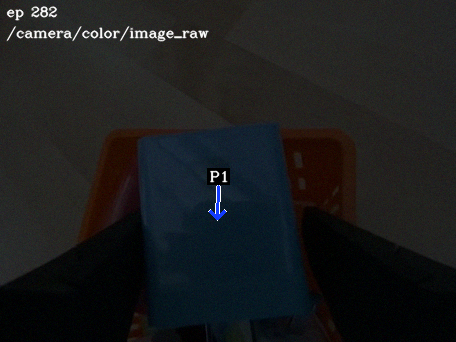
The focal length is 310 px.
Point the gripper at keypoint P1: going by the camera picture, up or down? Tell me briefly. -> Up, in the image.
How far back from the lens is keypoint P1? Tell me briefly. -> Somewhere near 8.7 centimetres.
